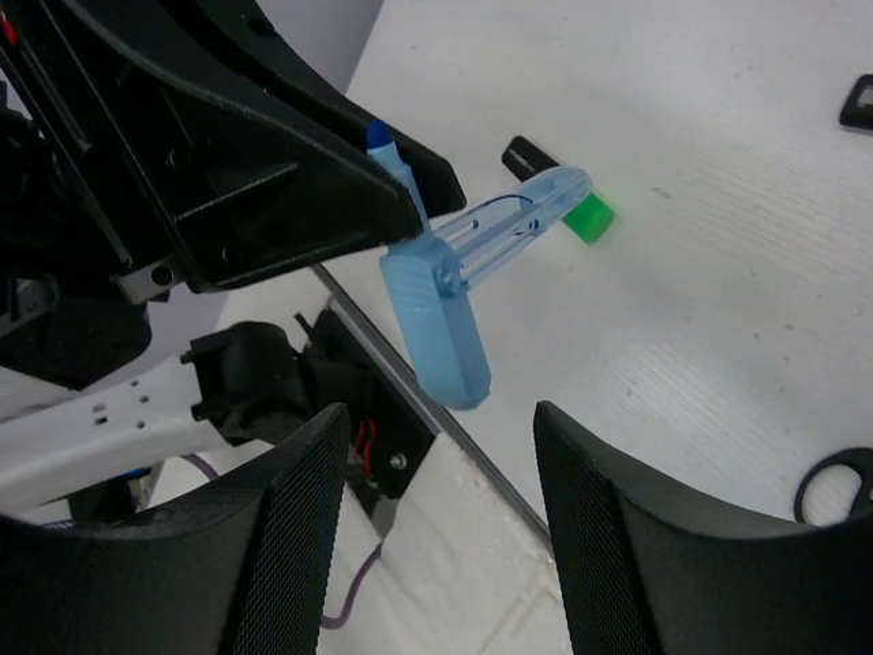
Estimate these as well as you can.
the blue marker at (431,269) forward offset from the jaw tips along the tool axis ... 1.0cm.
